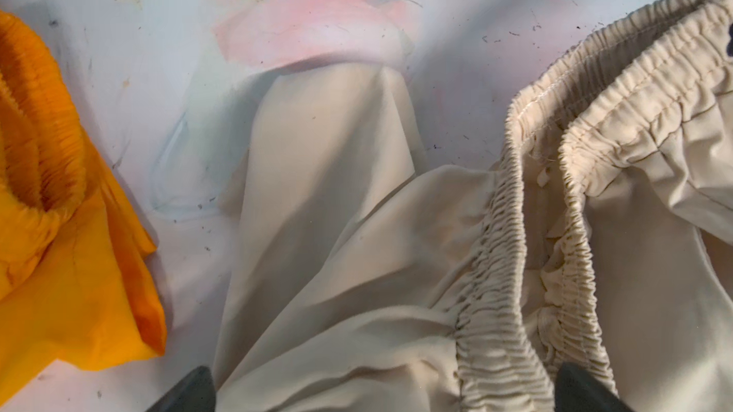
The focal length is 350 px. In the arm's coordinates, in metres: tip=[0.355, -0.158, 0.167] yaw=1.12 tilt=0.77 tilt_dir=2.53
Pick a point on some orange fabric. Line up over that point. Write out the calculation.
Orange fabric: pixel (26, 244)
Spot straight below the gripper: (345, 324)
Gap right in the image ≈ -0.179 m
Gap up in the image ≈ 0.046 m
Image right, in the arm's axes = (cos(yaw), sin(yaw)) = (cos(1.12), sin(1.12)) = (0.436, 0.900)
Image up, in the arm's axes = (-sin(yaw), cos(yaw)) = (-0.900, 0.436)
Move = gap right × image right + gap up × image up = -0.179 × (0.436, 0.900) + 0.046 × (-0.900, 0.436) = (-0.119, -0.141) m
Goal = tip + move = (0.355, -0.158) + (-0.119, -0.141) = (0.236, -0.299) m
Length of the move = √((-0.119)² + (-0.141)²) = 0.185 m
Already lined up (within 0.02 m)? 0.185 ≥ 0.02, so no
